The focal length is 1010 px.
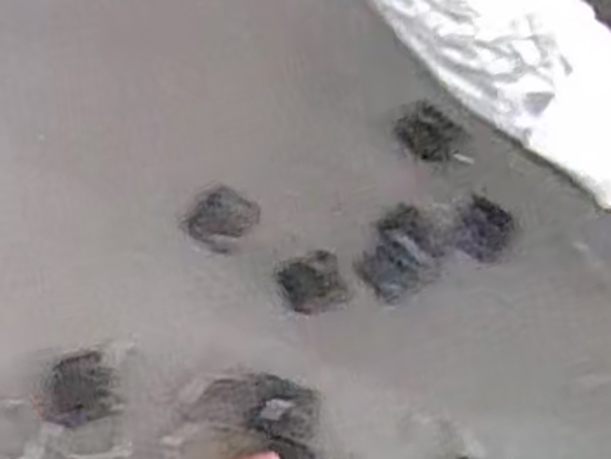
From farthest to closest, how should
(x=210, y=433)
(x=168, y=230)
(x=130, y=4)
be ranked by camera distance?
1. (x=130, y=4)
2. (x=168, y=230)
3. (x=210, y=433)

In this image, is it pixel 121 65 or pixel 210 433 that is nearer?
pixel 210 433

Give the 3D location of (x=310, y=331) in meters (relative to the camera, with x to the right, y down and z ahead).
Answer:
(0.003, 0.054, 0.529)

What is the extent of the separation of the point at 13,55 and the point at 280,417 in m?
0.272

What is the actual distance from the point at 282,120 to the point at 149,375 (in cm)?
17.3

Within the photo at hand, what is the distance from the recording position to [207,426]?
498 mm

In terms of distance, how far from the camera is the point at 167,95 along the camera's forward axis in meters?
0.588

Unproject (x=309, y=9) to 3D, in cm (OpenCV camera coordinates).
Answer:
(0.2, -13.6, 62.5)

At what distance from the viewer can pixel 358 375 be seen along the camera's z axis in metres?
0.521

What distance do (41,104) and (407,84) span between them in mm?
217

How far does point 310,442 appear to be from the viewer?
50.0 cm

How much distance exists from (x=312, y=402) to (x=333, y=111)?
0.583 ft

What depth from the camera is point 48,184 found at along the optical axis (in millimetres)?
562

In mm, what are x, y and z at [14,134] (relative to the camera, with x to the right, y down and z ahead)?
(-169, -56, 574)

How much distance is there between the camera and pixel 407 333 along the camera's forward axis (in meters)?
0.536

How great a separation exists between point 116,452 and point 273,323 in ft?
0.347

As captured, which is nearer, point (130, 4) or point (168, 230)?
point (168, 230)

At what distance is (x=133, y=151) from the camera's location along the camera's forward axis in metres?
0.573

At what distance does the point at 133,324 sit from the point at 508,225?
21.7 centimetres

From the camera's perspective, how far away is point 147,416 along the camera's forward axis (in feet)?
1.623

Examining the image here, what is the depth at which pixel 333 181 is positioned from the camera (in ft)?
1.875

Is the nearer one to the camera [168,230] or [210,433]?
[210,433]

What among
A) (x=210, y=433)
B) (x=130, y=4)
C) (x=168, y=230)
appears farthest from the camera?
(x=130, y=4)
